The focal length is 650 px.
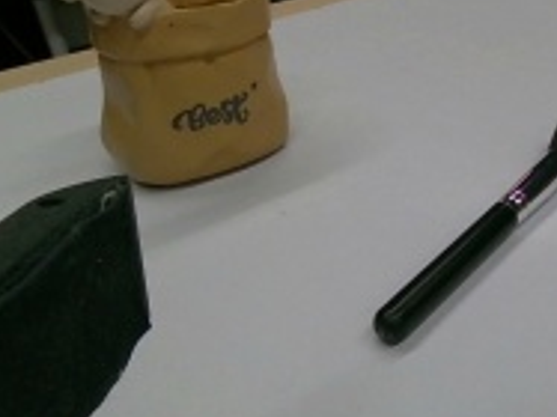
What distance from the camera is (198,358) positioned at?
208mm

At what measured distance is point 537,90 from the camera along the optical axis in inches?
12.91

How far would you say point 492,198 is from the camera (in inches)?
10.00

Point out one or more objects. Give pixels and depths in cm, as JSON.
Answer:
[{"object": "tan bag-shaped pot", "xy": [189, 72], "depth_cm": 27.5}, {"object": "black-handled makeup brush", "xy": [487, 230], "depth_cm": 22.4}]

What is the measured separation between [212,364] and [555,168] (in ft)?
0.499

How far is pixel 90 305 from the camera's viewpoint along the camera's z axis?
0.273 feet

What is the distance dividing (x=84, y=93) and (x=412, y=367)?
0.923 feet

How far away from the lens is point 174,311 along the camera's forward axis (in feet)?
0.748

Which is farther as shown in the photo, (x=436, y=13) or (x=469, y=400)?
(x=436, y=13)

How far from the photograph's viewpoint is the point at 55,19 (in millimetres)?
1619

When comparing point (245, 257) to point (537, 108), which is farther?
point (537, 108)

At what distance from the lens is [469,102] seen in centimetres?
32.7

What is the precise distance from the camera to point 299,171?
0.293 meters

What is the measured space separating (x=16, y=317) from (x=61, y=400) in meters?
0.013

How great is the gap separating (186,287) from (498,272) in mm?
110

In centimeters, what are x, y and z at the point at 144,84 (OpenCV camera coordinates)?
(-5.2, -5.0, 27.6)

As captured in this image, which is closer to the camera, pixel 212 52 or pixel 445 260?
pixel 445 260

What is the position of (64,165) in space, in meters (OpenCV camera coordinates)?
(-0.097, -0.020, 0.328)
